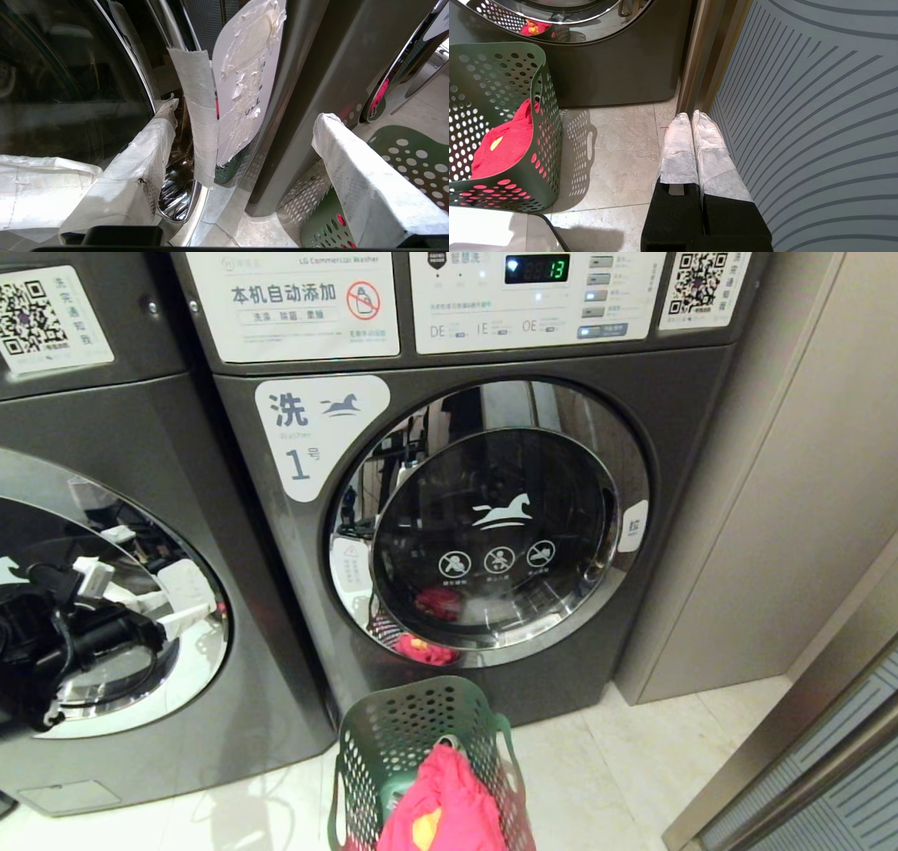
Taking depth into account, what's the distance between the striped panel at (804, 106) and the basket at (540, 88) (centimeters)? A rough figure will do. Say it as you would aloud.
Fifty-five centimetres
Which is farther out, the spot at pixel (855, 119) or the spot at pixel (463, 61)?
The spot at pixel (463, 61)
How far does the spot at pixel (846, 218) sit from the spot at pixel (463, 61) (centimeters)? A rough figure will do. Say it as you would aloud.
Eighty-four centimetres
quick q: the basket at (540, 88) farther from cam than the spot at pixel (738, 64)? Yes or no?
Yes
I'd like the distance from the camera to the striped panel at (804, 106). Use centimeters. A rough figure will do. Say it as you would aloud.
Twenty-three centimetres
